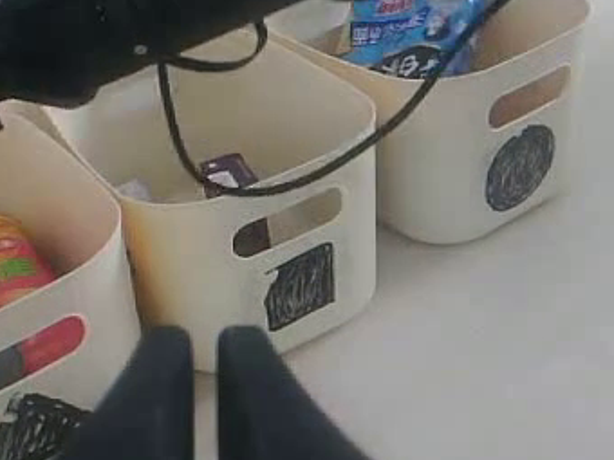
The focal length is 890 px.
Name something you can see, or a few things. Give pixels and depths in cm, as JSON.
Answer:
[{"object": "blue-white-black bag", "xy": [412, 20], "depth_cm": 72.6}]

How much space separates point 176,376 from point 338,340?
19.41 inches

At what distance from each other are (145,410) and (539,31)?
0.647m

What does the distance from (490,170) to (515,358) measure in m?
0.136

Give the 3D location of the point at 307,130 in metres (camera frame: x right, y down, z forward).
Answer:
(0.001, -0.071, 0.639)

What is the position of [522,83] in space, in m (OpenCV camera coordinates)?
(0.140, -0.097, 0.602)

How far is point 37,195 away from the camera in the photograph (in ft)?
1.959

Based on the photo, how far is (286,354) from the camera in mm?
578

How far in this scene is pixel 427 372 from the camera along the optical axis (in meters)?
0.558

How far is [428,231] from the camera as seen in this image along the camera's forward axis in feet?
2.154

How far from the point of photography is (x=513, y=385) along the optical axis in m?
0.543

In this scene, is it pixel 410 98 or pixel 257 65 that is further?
pixel 257 65

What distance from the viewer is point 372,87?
0.601 meters

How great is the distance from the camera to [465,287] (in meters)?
0.621

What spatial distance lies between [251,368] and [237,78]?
599 mm

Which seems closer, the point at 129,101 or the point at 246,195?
the point at 246,195

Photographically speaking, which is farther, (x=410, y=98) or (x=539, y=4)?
(x=539, y=4)

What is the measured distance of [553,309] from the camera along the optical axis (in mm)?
595
